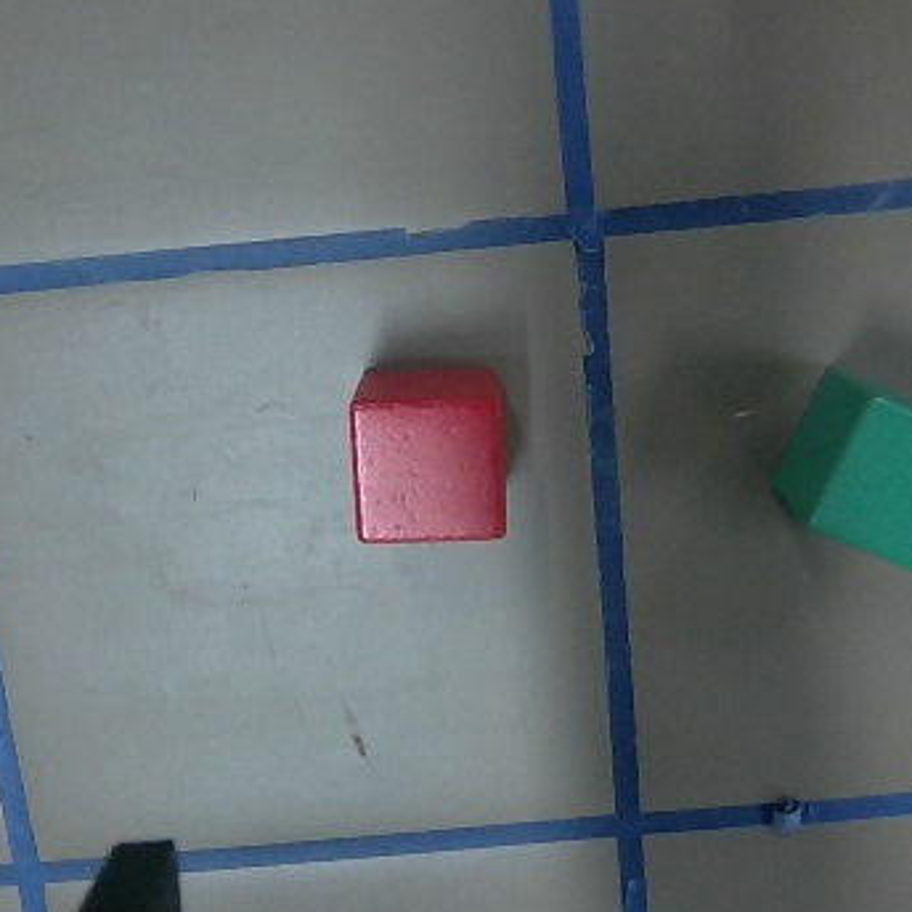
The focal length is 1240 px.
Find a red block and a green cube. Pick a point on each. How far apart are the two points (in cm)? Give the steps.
Red block: pixel (428, 428), depth ≈ 39.0 cm
Green cube: pixel (881, 475), depth ≈ 39.5 cm
Difference in the image plane ≈ 14.5 cm
Depth difference = 39.5 − 39.0 = 0.5 cm
Straight-line distance = √(difference in the image plane² + depth difference²) = √(14.5² + 0.5²) = 14.5 cm
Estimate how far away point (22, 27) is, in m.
0.408
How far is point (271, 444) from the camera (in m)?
0.449
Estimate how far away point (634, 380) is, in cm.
44.3
